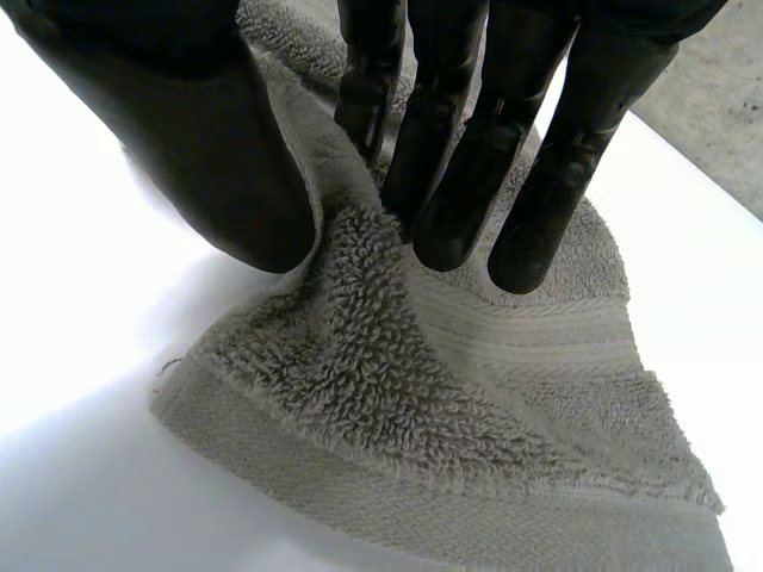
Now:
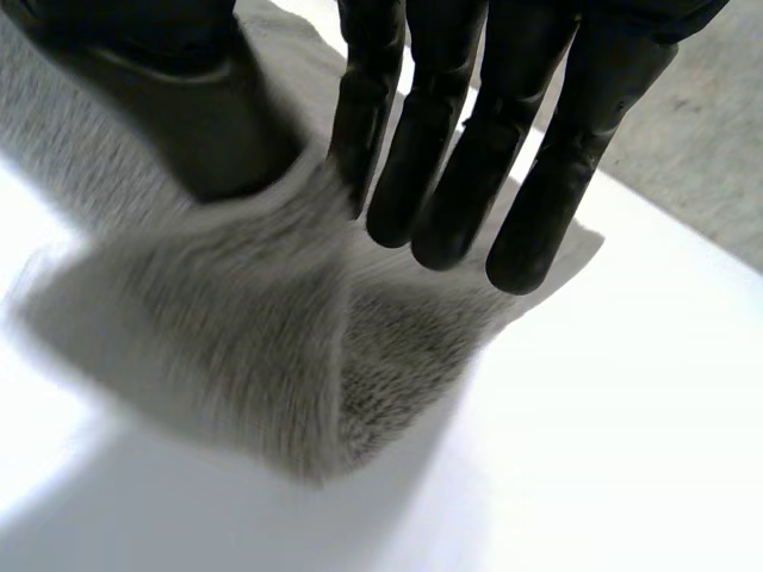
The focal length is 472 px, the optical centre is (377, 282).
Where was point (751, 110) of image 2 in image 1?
out of view
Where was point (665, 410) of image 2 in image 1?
out of view
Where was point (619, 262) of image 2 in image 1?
out of view
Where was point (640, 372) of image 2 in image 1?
out of view
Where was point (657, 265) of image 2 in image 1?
out of view
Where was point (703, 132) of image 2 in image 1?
out of view
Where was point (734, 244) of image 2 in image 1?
out of view
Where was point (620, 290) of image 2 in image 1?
out of view
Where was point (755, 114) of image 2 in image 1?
out of view
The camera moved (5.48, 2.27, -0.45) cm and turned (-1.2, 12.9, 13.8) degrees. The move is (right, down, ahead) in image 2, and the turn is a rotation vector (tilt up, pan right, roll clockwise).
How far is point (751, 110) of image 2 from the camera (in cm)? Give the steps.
In image 1: out of view, so can't triangulate
Estimated depth ≈ 51.3 cm
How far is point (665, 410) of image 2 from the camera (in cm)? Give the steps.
In image 1: out of view, so can't triangulate
Estimated depth ≈ 33.9 cm
